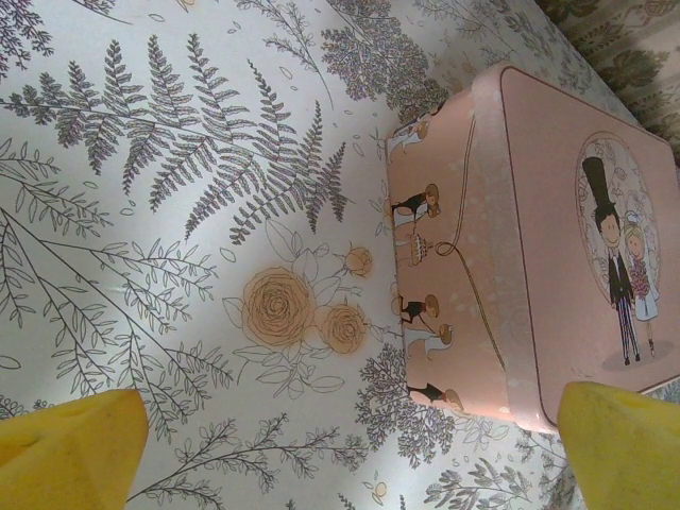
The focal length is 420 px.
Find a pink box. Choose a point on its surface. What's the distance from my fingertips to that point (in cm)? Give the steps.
Where the fingertips would meet: at (351, 407), depth: about 9.4 cm
Pink box: at (539, 260), depth: about 19.4 cm
Forward = object depth - fingertip depth = 19.4 - 9.4 = 10.0 cm
Right of the fingertips: about 9.0 cm
Down from the fingertips: about -3.2 cm
Total distance = sqrt(forward^2 + right^2 + down^2) = sqrt(10.0^2 + 9.0^2 + (-3.2)^2) = 13.8 cm
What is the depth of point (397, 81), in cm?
28.3
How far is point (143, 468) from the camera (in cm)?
16.3
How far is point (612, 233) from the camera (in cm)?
24.5
